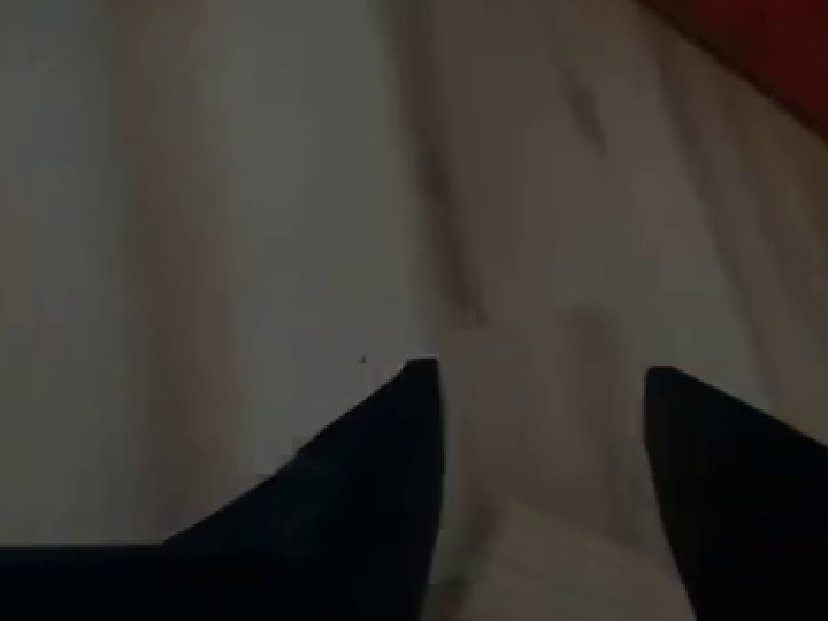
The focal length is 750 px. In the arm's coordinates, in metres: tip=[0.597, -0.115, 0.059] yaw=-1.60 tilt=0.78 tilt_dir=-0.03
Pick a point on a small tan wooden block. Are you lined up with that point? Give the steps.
Small tan wooden block: at (560, 553)
Spot straight below the gripper: (528, 462)
Gap right in the image ~ 0.007 m
Gap up in the image ~ -0.019 m
Image right, in the arm's axes = (cos(yaw), sin(yaw)) = (cos(-1.60), sin(-1.60)) = (-0.029, -1.000)
Image up, in the arm's axes = (-sin(yaw), cos(yaw)) = (1.000, -0.029)
Move = gap right * image right + gap up * image up = 0.007 * (-0.029, -1.000) + (-0.019) * (1.000, -0.029) = (-0.019, -0.006) m
New position = tip + move = (0.597, -0.115) + (-0.019, -0.006) = (0.578, -0.121) m
Distance to move = sqrt((-0.019)**2 + (-0.006)**2) = 0.01992 m
Lined up (within 0.02 m)? 0.01992 < 0.02, so yes
